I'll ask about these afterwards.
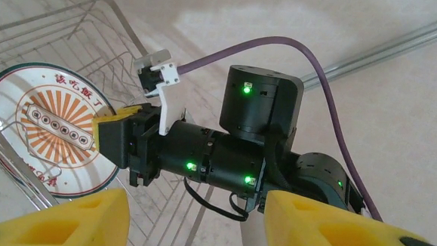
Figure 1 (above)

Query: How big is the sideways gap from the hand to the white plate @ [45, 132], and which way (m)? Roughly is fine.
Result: left by 0.19 m
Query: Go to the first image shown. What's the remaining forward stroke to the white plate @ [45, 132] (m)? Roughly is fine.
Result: about 0.24 m
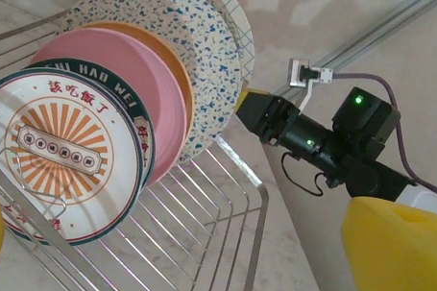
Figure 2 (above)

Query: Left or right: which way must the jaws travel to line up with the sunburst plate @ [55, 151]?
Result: left
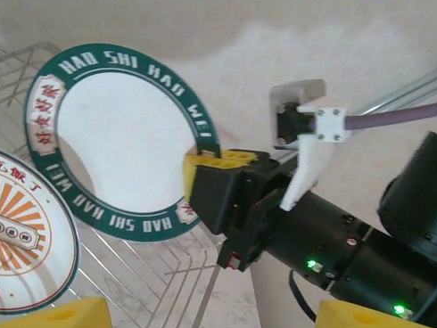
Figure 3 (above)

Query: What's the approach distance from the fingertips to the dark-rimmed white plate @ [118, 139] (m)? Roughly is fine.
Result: about 0.23 m
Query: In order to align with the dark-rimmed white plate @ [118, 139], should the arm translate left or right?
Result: left
